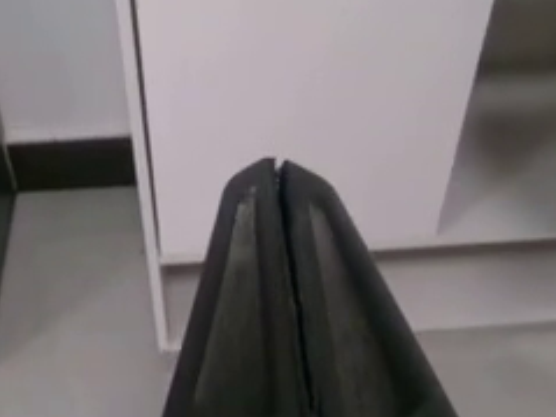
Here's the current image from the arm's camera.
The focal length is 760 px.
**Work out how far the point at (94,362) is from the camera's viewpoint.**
Around 0.755 m

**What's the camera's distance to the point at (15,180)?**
Around 0.915 m

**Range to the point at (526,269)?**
Around 0.815 m

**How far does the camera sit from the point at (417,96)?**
Around 0.590 m

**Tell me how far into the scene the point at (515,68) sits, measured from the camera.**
Around 0.849 m

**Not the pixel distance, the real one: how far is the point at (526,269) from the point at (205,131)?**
Around 0.407 m

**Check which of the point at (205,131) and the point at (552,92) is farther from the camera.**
The point at (552,92)

